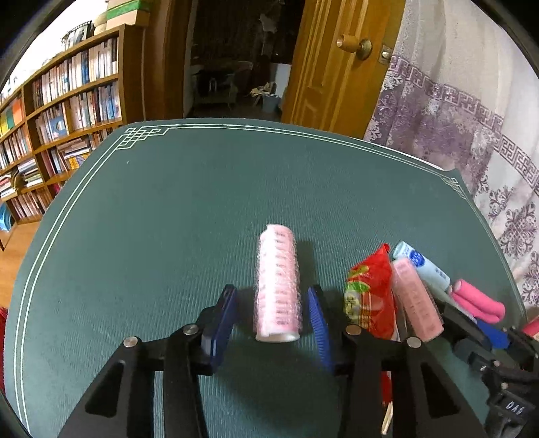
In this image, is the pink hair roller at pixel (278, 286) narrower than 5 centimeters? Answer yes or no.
Yes

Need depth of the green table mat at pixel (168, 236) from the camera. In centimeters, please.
About 14.7 centimeters

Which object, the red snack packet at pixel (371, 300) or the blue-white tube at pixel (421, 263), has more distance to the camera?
The blue-white tube

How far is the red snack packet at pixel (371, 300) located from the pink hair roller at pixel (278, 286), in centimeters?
About 6.0 centimeters

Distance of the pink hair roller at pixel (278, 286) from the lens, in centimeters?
About 11.1 centimeters

